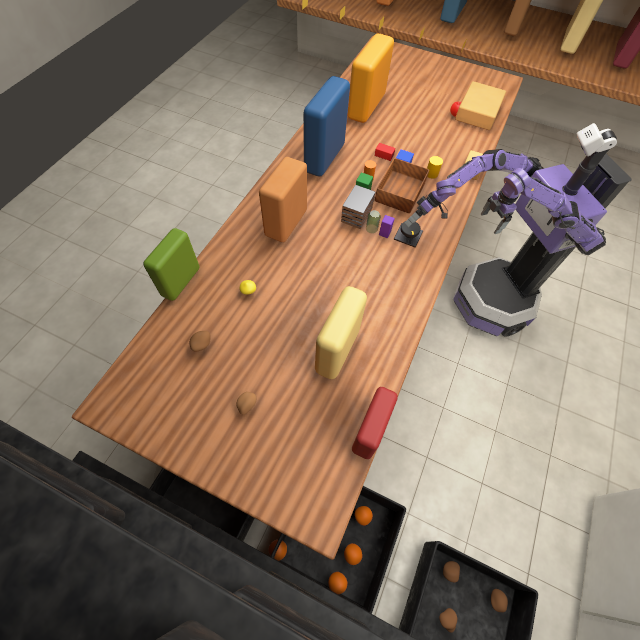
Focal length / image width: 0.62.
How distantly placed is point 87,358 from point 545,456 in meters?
2.795

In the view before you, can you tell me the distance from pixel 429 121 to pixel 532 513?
2.310 metres

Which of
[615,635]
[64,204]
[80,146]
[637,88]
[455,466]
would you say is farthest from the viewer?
[80,146]

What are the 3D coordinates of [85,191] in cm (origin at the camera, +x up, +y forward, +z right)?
(101.6, 323.1, -185.5)

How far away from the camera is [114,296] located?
108.93 inches

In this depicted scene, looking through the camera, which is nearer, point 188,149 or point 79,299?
point 79,299

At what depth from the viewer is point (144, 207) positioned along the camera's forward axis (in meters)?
3.167

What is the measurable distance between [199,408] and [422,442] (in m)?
1.357

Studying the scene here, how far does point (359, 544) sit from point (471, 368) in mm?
1237

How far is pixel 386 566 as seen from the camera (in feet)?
6.089

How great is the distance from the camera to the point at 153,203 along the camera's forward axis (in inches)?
125.61

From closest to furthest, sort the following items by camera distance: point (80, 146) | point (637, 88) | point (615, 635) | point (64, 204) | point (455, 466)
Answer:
point (615, 635)
point (455, 466)
point (637, 88)
point (64, 204)
point (80, 146)

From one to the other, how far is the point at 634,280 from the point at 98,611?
3599 millimetres

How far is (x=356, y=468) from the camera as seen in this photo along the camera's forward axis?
1.487 metres

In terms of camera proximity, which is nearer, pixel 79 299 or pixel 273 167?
pixel 273 167

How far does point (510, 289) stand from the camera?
8.492 feet

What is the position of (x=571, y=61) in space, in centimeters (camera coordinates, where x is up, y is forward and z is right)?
(176.3, 278.5, 171.5)

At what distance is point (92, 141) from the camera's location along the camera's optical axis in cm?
352.0

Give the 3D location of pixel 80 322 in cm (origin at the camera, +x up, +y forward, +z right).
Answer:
(-1.6, 266.3, -156.1)

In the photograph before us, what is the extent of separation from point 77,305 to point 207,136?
1.860 metres

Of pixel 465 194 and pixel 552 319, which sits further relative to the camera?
pixel 552 319

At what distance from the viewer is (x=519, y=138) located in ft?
12.176

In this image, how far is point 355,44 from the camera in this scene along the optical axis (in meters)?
3.987
